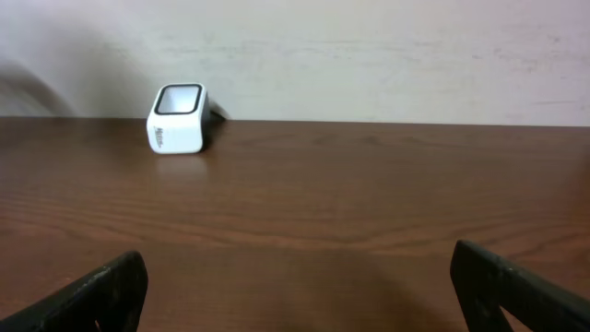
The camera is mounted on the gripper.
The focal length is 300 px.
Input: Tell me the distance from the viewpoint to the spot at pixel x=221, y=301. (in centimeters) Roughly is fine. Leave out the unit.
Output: 27
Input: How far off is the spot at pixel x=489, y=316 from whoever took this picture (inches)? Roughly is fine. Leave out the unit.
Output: 3
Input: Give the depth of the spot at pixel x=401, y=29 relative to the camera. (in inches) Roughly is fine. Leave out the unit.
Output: 20
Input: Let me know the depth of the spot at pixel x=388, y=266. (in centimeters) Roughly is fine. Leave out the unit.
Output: 29
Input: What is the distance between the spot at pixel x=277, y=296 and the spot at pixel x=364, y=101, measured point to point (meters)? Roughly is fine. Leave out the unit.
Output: 0.43
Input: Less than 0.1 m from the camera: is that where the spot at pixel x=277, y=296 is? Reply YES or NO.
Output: NO
